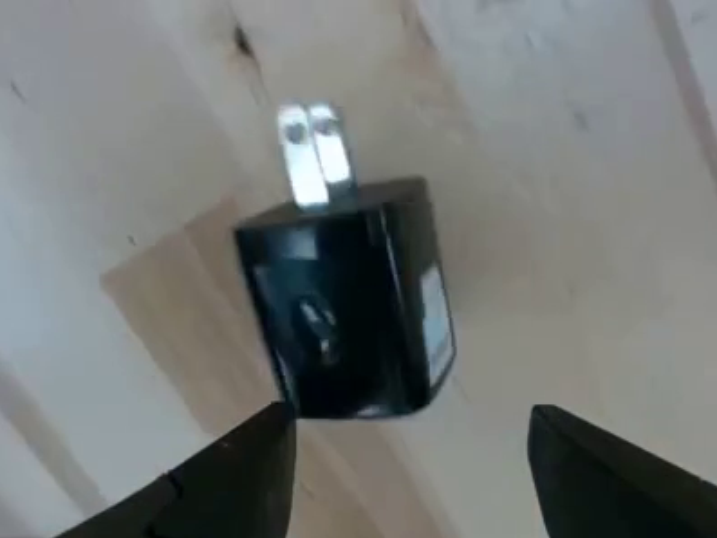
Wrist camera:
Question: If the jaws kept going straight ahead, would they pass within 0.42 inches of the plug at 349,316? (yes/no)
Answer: no

